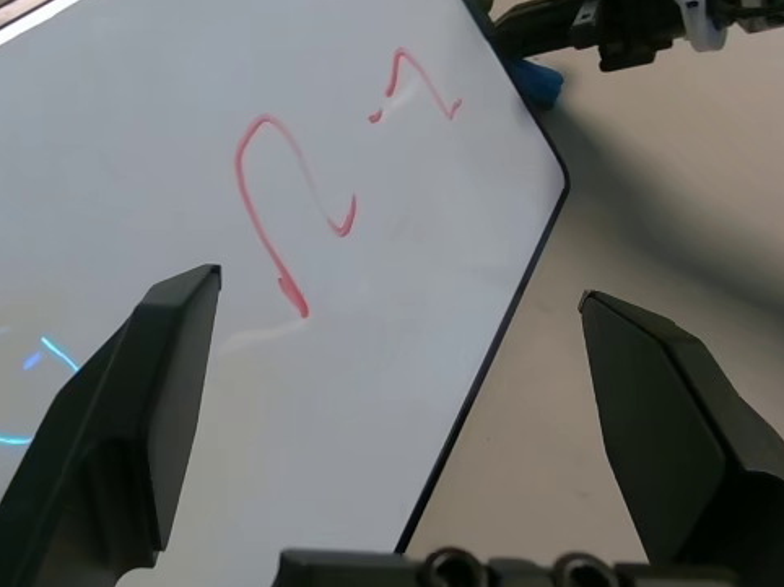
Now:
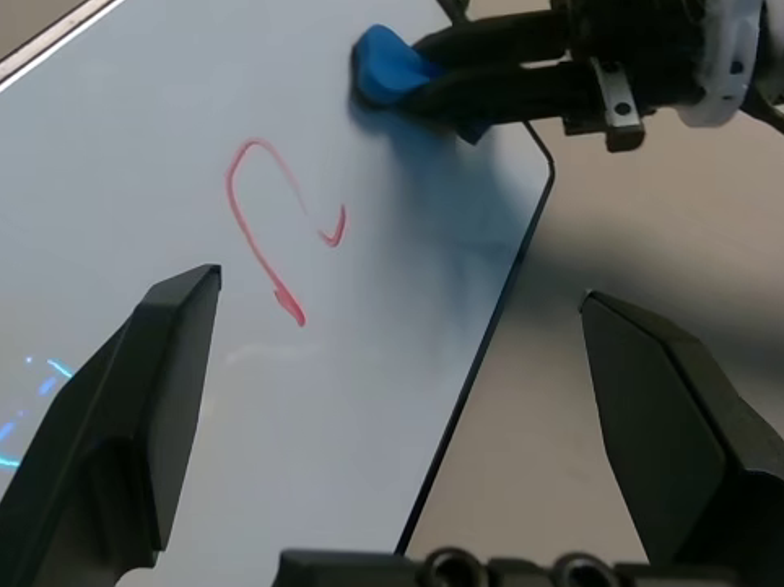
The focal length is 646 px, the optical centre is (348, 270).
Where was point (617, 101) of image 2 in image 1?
moved
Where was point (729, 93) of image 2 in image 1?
moved
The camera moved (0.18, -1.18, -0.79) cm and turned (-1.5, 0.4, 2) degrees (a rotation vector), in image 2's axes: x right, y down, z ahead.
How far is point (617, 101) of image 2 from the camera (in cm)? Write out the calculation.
In image 1: it moved, so can't triangulate
Estimated depth ~ 24.9 cm
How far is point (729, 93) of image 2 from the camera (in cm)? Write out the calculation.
In image 1: it moved, so can't triangulate
Estimated depth ~ 24.8 cm
